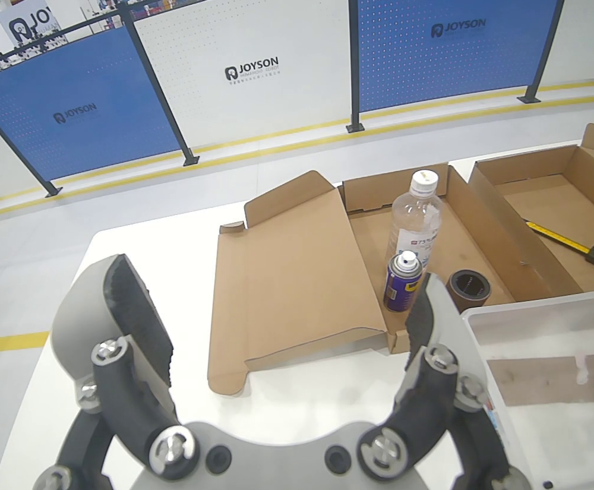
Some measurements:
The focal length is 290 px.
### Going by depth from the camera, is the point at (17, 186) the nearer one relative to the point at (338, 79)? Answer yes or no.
No

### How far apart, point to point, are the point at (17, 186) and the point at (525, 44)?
15.6 ft

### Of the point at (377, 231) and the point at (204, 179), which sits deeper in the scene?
The point at (204, 179)

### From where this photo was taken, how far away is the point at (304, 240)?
1.7 ft

